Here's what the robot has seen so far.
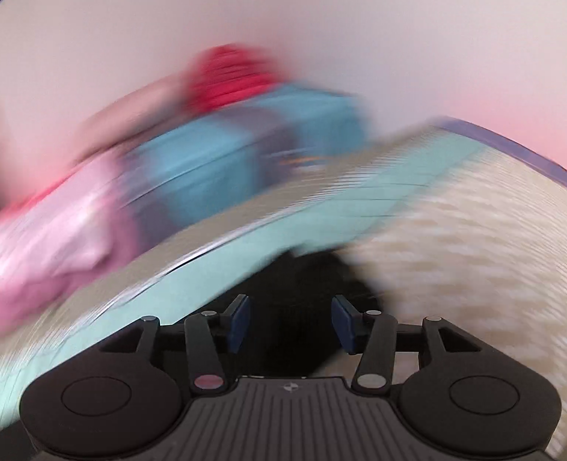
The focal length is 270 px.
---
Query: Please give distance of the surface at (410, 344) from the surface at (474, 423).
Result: 1.8 inches.
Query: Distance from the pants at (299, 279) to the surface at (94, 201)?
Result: 26.8 inches.
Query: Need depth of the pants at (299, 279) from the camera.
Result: 9.8 inches.
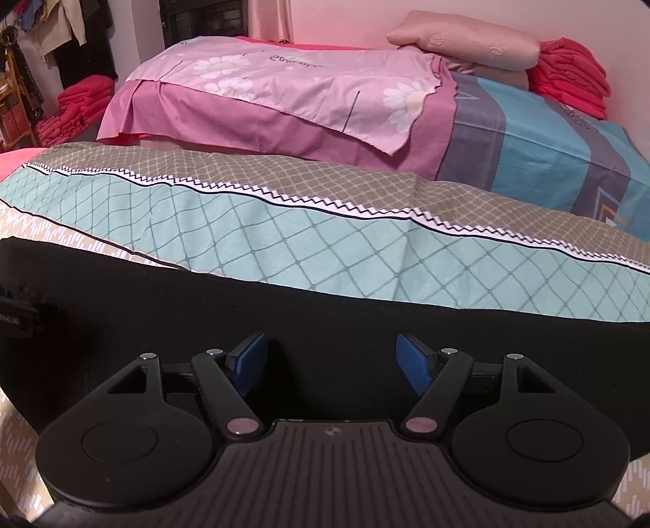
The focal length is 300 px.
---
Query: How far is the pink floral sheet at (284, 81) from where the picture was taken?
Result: 24.7 inches.
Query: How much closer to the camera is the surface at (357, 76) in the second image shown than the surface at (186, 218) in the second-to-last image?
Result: 5.2 inches.
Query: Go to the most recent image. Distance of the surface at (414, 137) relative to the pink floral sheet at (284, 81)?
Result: 13.0 inches.
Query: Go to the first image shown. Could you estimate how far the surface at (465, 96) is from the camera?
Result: 19.5 inches.
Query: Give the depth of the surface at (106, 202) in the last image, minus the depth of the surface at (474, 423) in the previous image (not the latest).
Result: 8.8 inches.
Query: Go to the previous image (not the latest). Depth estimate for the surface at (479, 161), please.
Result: 12.7 inches.
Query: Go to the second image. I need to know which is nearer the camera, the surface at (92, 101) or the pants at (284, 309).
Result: The pants at (284, 309).
